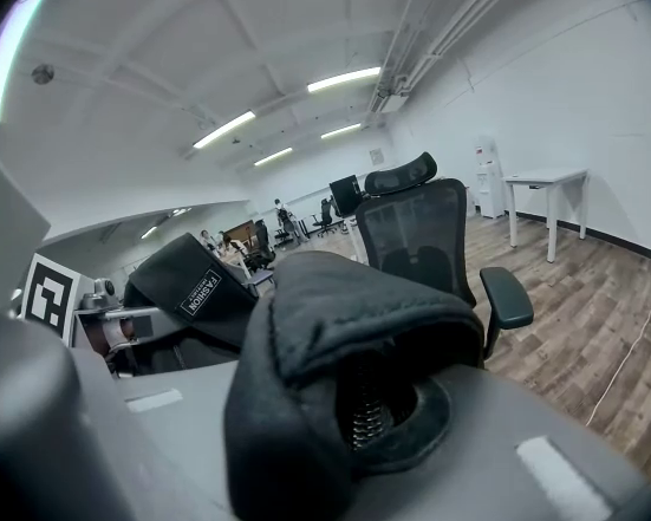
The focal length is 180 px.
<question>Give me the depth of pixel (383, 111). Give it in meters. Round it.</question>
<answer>3.84 meters</answer>
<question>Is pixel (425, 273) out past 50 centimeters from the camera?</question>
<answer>yes</answer>
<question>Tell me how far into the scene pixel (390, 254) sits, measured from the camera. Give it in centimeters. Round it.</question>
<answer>81 centimeters</answer>
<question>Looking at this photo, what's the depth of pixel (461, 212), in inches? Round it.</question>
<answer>23 inches</answer>
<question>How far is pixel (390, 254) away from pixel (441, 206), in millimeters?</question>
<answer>320 millimeters</answer>
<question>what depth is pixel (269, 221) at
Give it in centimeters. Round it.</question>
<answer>607 centimeters</answer>
